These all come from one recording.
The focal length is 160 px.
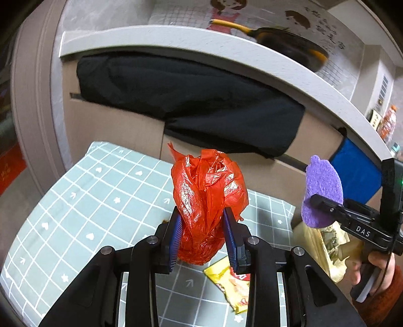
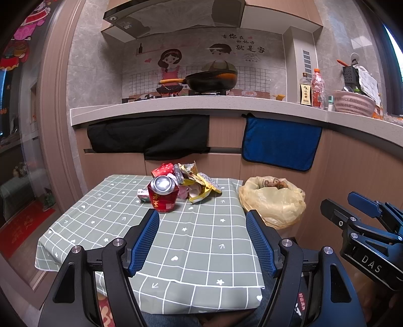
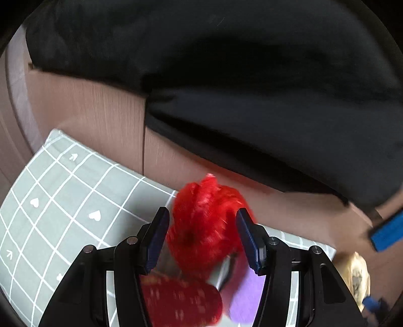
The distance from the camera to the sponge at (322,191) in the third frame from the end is 7 inches.
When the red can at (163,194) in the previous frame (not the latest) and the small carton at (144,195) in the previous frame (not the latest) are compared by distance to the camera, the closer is the red can.
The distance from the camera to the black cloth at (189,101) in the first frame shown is 12 inches.
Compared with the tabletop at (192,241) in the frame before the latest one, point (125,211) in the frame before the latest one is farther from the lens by 4 inches.
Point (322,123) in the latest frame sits 3 inches from the camera.
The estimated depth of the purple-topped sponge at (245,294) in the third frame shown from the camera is 4 inches.
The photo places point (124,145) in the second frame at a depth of 26 inches.
